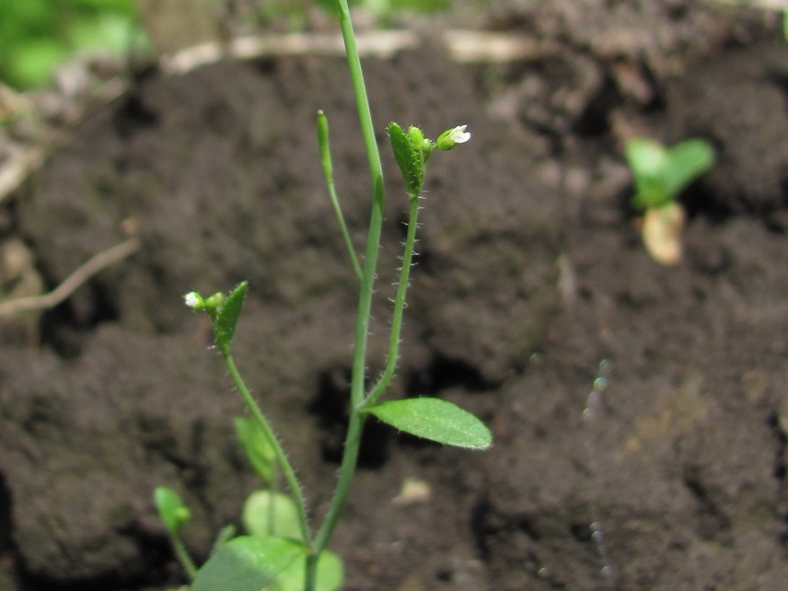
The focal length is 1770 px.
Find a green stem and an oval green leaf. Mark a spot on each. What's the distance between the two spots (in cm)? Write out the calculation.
Green stem: pixel (378, 196), depth ~ 17.5 cm
Oval green leaf: pixel (435, 422), depth ~ 17.1 cm
Gap across the image ~ 2.2 cm
Depth gap = 17.5 - 17.1 = 0.4 cm
Total distance = sqrt(gap across the image**2 + depth gap**2) = sqrt(2.2**2 + 0.4**2) = 2.2 cm
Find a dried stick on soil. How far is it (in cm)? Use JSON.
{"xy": [365, 41], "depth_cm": 25.2}
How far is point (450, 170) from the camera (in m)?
0.225
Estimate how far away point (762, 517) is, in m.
0.198
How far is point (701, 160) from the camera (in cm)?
22.9
